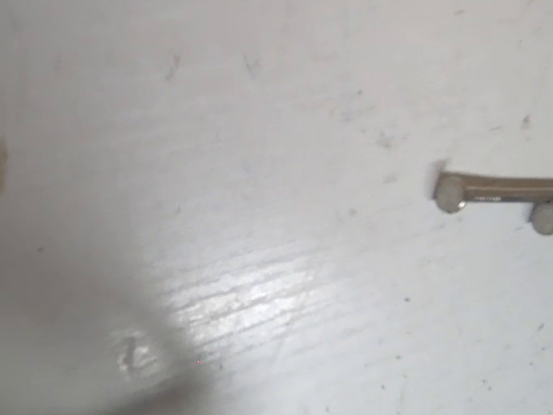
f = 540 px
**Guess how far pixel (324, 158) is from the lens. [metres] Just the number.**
0.10

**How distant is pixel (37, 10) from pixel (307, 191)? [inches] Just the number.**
2

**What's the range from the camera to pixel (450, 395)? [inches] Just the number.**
5

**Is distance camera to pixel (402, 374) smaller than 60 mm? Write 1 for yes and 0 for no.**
0

